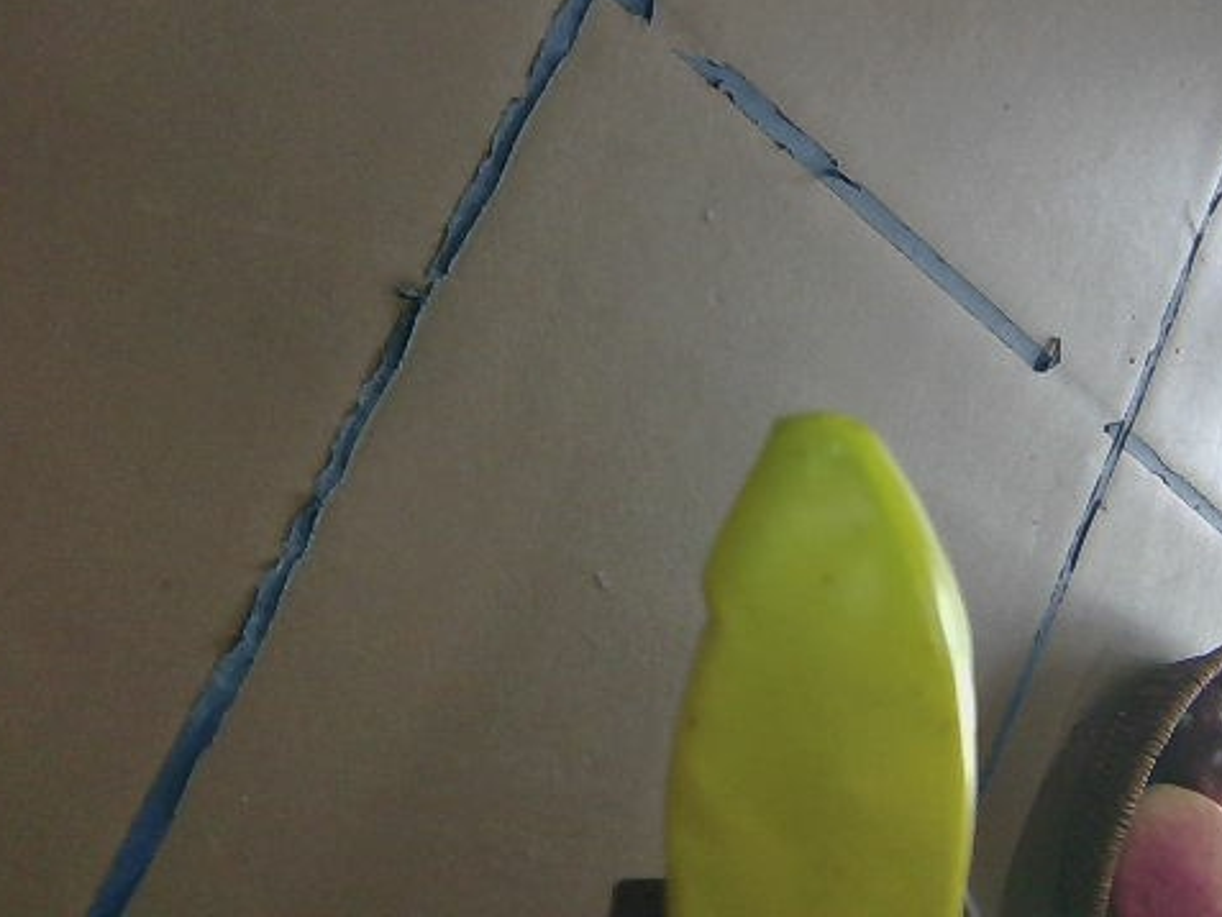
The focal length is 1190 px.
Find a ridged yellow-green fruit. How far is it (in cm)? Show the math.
Location: (826, 738)
Endpoints: (695, 665), (969, 665)
Size in pixels = 969 - 695 = 274 px
Actual size ≈ 2.9 cm
Depth = focal length * actual size / size in pixels = 1190 * 2.9 / 274 = 12.6 cm
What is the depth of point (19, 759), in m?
0.281
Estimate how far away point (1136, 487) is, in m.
0.630
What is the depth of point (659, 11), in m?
0.367
